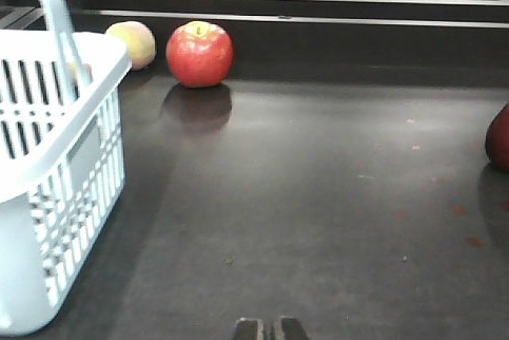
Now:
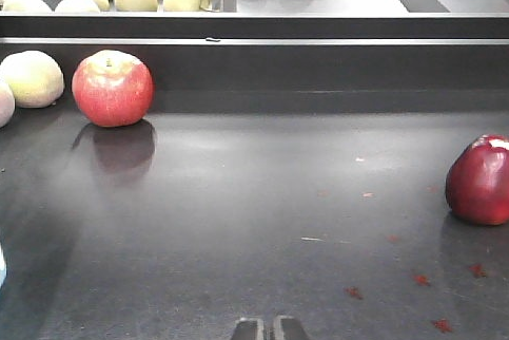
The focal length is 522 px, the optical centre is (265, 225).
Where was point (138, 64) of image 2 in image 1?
[222, 33]
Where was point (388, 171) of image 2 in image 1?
[435, 131]
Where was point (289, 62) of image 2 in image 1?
[350, 39]
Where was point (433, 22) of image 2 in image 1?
[485, 9]
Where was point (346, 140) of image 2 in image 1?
[398, 106]
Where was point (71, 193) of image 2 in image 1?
[165, 135]
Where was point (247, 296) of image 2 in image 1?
[312, 213]
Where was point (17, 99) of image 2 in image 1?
hidden
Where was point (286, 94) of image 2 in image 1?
[345, 68]
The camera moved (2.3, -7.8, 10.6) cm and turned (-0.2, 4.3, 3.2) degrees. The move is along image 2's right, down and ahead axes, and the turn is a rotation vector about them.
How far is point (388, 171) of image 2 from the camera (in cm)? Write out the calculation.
Match in image 1: (435, 131)
Lens distortion: small
Without the rotation = (435, 131) rotated by (0.2, -4.3, -3.2) degrees = (387, 123)
Shift in y = 123 - 171 = -48 px
Pixels from centre = 123 - 225 = -102 px
Depth = (focal length * move down - pixels from centre * move ahead) / shift = (522 * (-7.8) - (-102) * 10.6) / (-48) = (-4071.6 - (-1081.2)) / (-48) = -2990.4 / (-48) = 62.3 cm
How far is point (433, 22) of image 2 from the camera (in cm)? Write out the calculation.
Match in image 1: (485, 9)
Lens distortion: small
Without the rotation = (485, 9) rotated by (0.2, -4.3, -3.2) degrees = (429, 2)
Shift in y = 2 - 22 = -20 px
Pixels from centre = 2 - 225 = -223 px
Depth = (focal length * move down - pixels from centre * move ahead) / shift = (522 * (-7.8) - (-223) * 10.6) / (-20) = (-4071.6 - (-2363.8)) / (-20) = -1707.8 / (-20) = 85.4 cm
